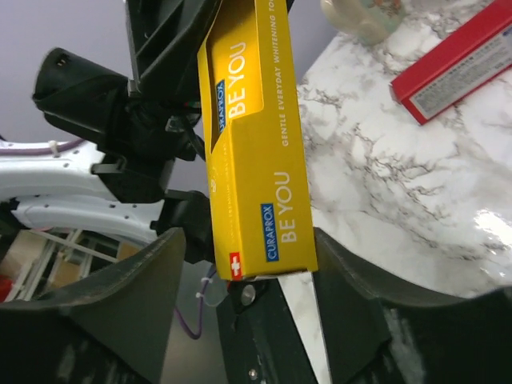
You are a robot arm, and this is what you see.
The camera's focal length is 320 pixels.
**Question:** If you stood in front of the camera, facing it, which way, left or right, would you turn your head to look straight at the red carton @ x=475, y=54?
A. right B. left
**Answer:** B

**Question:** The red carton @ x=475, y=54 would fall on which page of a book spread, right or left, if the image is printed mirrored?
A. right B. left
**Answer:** B

